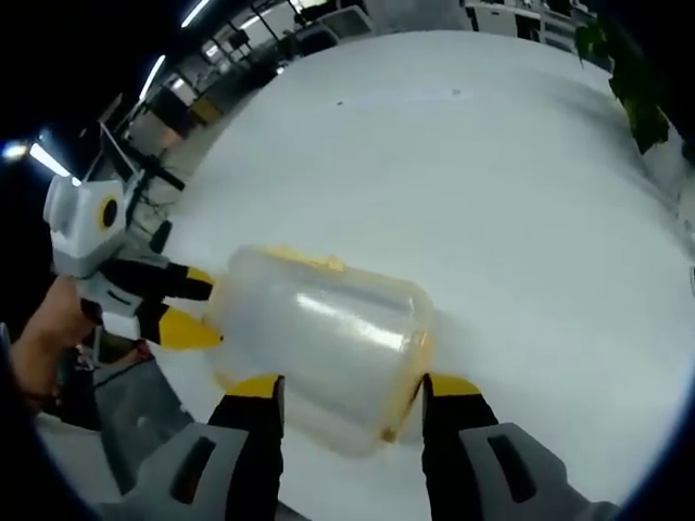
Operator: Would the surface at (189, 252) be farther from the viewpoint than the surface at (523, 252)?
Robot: Yes.
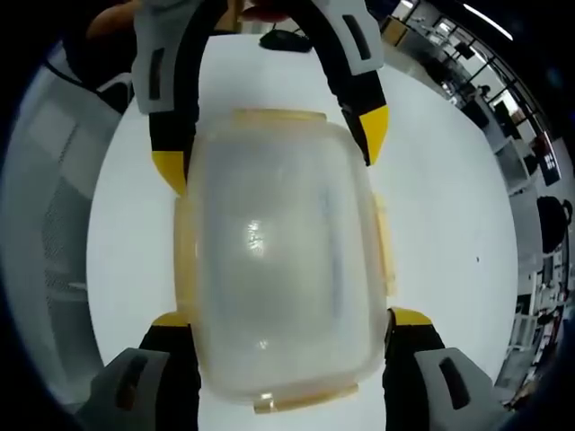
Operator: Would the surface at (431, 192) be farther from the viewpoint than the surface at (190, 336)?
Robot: Yes.
